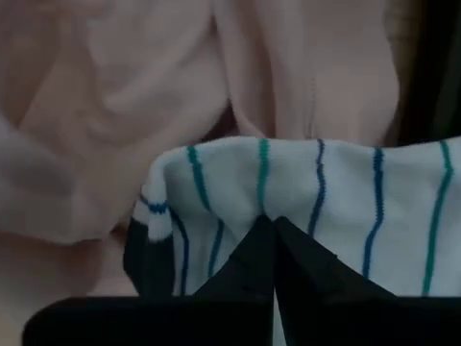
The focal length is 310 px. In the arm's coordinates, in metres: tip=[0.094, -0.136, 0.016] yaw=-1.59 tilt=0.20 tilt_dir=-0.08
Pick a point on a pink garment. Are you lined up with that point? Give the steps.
Pink garment: at (125, 125)
Spot straight below the gripper: (270, 221)
Error right in the picture: about -0.054 m
Error up in the picture: about 0.035 m
Picture right, in the arm's axes = (cos(yaw), sin(yaw)) = (cos(-1.59), sin(-1.59)) = (-0.019, -1.000)
Picture up, in the arm's axes = (-sin(yaw), cos(yaw)) = (1.000, -0.019)
Move = error right * picture right + error up * picture up = -0.054 * (-0.019, -1.000) + 0.035 * (1.000, -0.019) = (0.036, 0.053) m
Target = tip + move = (0.094, -0.136) + (0.036, 0.053) = (0.130, -0.083) m
Distance to move = sqrt(0.036^2 + 0.053^2) = 0.064 m
Lined up (within 0.02 m)? 0.064 >= 0.02, so no
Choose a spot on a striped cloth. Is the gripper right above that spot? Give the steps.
Striped cloth: at (264, 197)
Spot straight below the gripper: (270, 221)
Error right in the picture: about -0.003 m
Error up in the picture: about 0.011 m
Picture right, in the arm's axes = (cos(yaw), sin(yaw)) = (cos(-1.59), sin(-1.59)) = (-0.019, -1.000)
Picture up, in the arm's axes = (-sin(yaw), cos(yaw)) = (1.000, -0.019)
Move = error right * picture right + error up * picture up = -0.003 * (-0.019, -1.000) + 0.011 * (1.000, -0.019) = (0.011, 0.003) m
Target = tip + move = (0.094, -0.136) + (0.011, 0.003) = (0.105, -0.133) m
Distance to move = sqrt(0.011^2 + 0.003^2) = 0.011 m
Lined up (within 0.02 m)? 0.011 < 0.02, so yes
